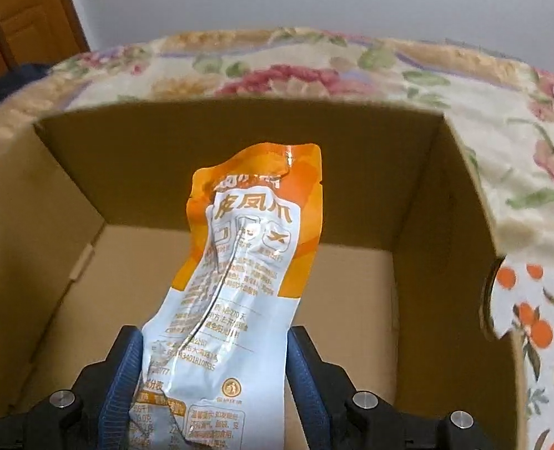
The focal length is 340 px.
Between the point at (474, 129) and the point at (376, 276), which is nearer the lens?
point at (376, 276)
Which one is closer up, the point at (47, 20) or the point at (65, 261)?
point at (65, 261)
How far does the camera sit from the point at (362, 304) in centimeters? Digits only.
23.9
Give me the depth of the point at (411, 190). Answer in centimeters. Digits only.
22.3
what depth is the point at (260, 313) at
Answer in centimeters. Digits only.
11.3
What is the direct line distance between the point at (411, 190) and the point at (47, 20) in centimeters? Digits only.
182.2
